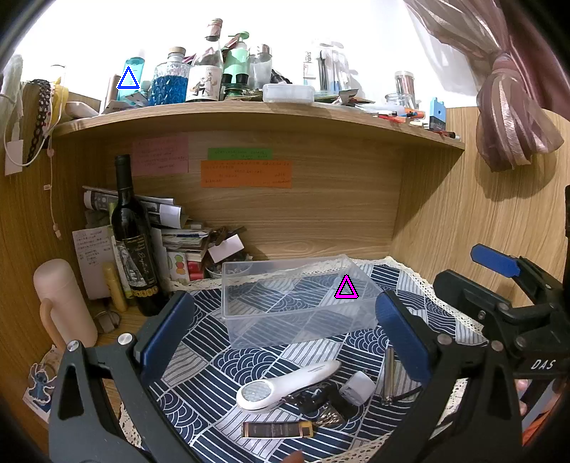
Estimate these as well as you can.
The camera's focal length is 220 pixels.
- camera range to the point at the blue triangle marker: 25.0 centimeters
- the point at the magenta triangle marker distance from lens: 44.7 centimeters
